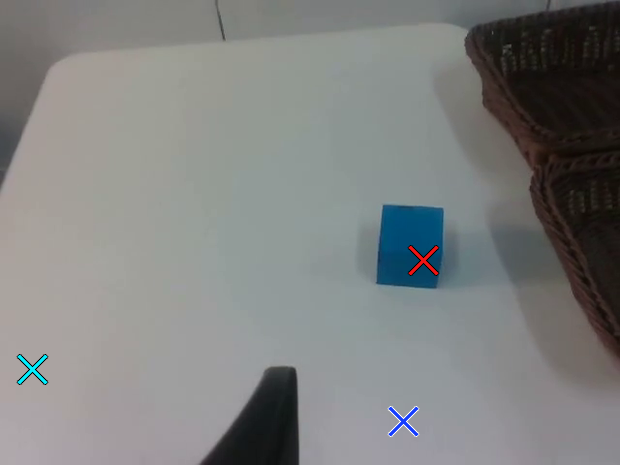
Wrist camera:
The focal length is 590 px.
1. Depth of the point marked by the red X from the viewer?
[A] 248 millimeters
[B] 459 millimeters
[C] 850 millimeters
[B]
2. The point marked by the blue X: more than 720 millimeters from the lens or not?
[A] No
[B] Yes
[A]
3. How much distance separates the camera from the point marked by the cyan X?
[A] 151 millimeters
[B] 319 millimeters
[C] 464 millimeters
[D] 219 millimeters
[C]
